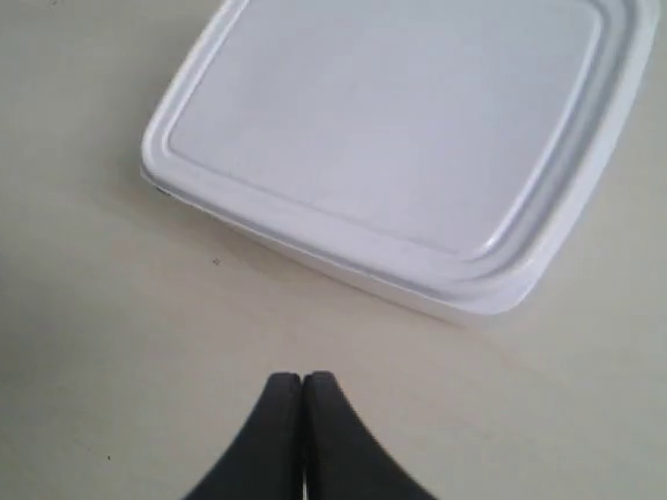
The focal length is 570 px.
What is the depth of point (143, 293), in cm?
32.5
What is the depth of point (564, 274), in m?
0.233
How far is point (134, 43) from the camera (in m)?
0.420
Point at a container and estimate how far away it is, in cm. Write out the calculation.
Location: (390, 129)
Opposite edges: (142, 160), (608, 160)
Apparent size = 608 − 142 = 466 px
True size ≈ 23.3 cm
Depth = focal length × true size ÷ apparent size = 570 × 23.3 ÷ 466 = 28.5 cm
